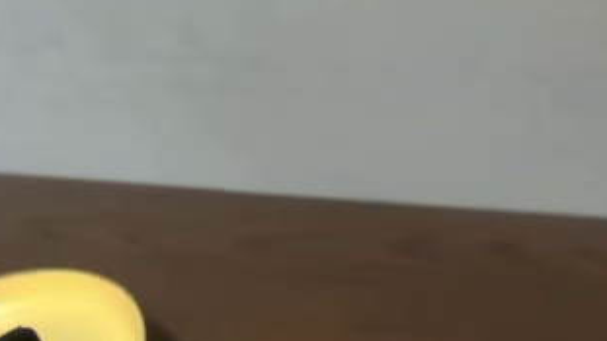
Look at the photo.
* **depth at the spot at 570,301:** 49 cm
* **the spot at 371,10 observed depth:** 58 cm
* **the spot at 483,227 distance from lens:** 60 cm
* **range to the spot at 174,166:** 67 cm
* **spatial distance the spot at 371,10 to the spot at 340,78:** 7 cm
